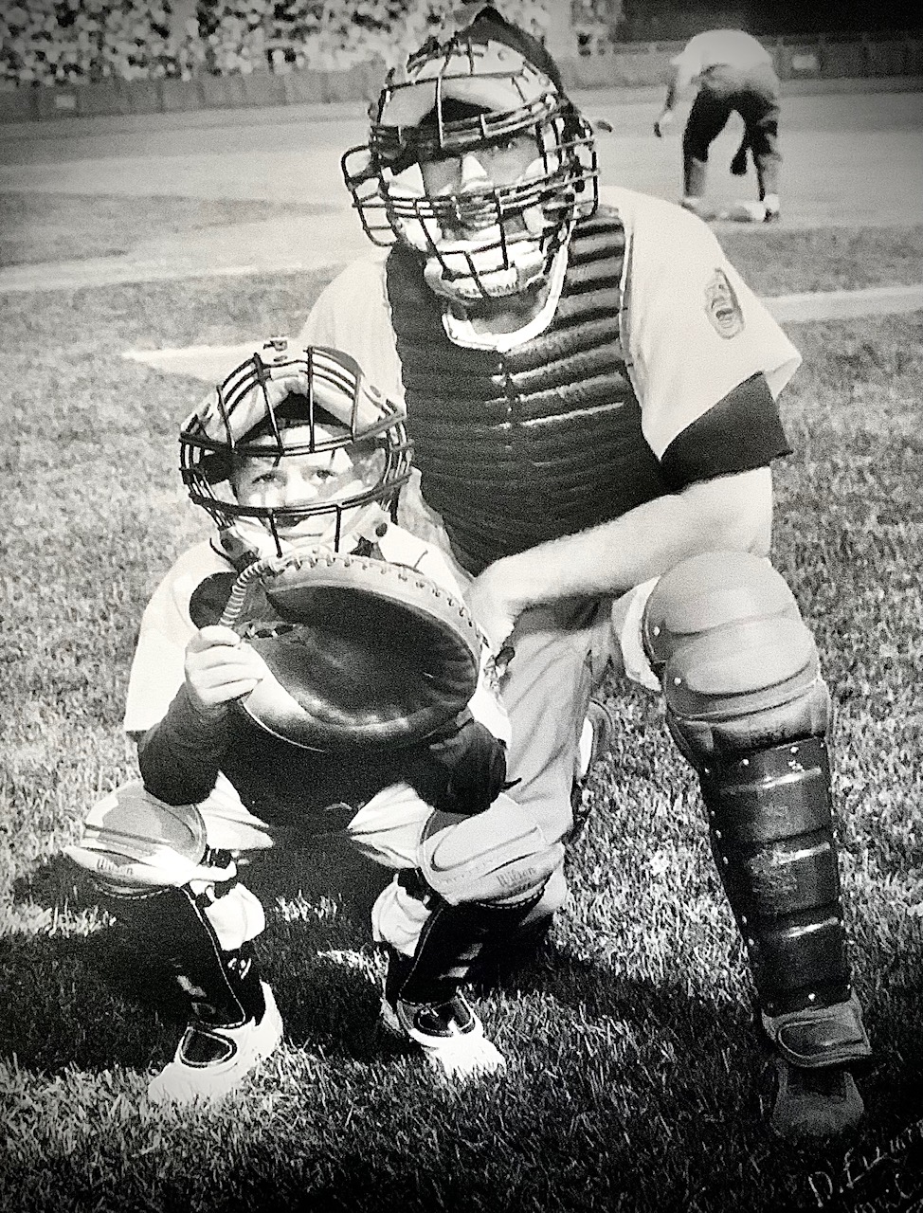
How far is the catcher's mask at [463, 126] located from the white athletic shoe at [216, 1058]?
Approximately 1.2 m.
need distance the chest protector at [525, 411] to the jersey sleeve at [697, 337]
Approximately 0.2 m.
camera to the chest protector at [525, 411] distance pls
Approximately 2.2 m.
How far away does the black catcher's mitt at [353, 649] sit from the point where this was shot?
Approximately 2.1 m.
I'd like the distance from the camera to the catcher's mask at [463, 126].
Approximately 2.0 m.
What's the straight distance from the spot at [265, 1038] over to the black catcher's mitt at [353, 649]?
Approximately 0.5 m.
